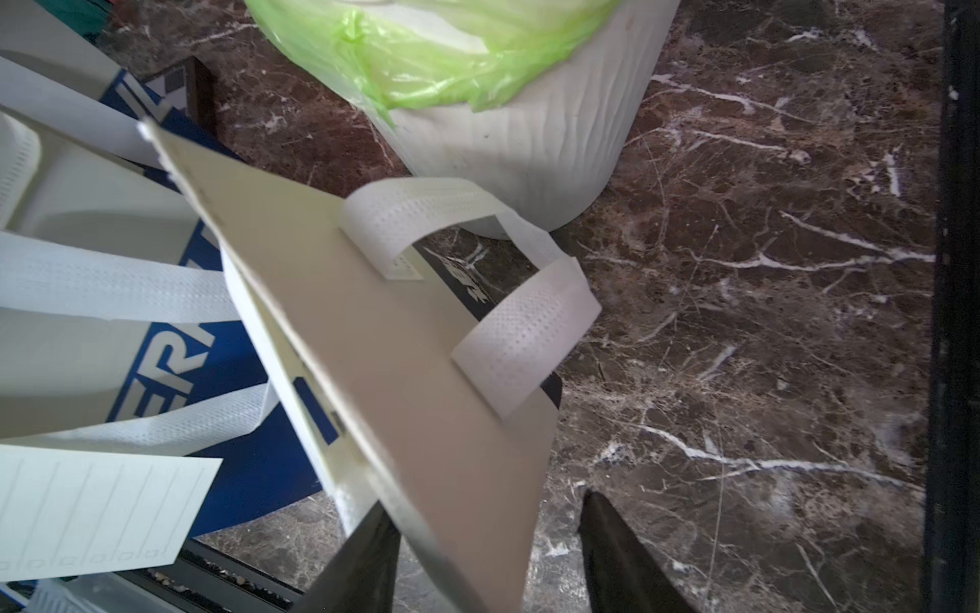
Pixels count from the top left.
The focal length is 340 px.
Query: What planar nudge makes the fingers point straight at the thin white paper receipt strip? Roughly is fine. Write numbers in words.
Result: Left by nineteen centimetres, down by six centimetres
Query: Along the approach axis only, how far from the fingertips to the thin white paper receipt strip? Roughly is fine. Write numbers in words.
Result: Four centimetres
